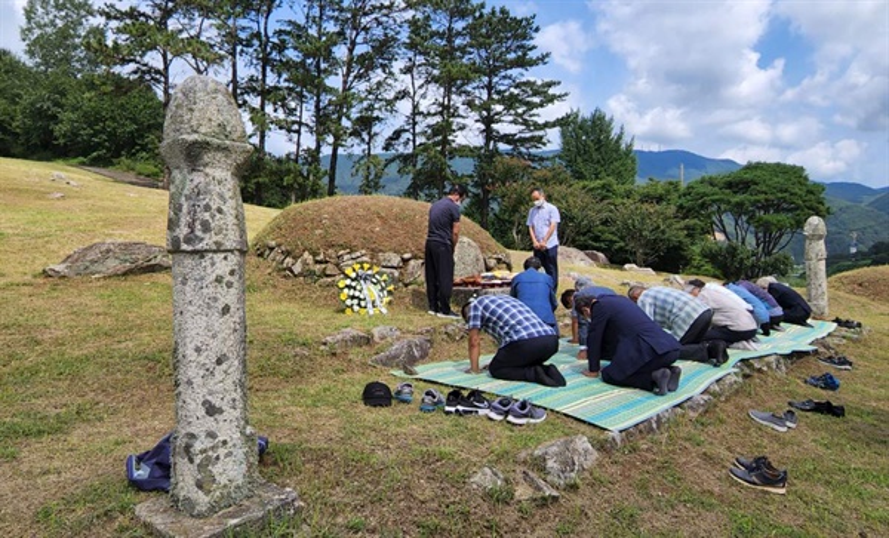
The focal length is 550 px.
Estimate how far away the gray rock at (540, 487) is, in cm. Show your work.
Endpoints: (515, 494), (560, 494)
Physical span ≈ 29.8 cm
Apparent span = 560 − 515 = 45 px
Depth = focal length × physical span / apparent span = 550 × 29.8 / 45 = 364.2 cm
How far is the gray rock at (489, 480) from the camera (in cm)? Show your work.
Endpoints: (468, 480), (504, 480)
Physical span ≈ 23.5 cm
Apparent span = 504 − 468 = 36 px
Depth = focal length × physical span / apparent span = 550 × 23.5 / 36 = 359.0 cm
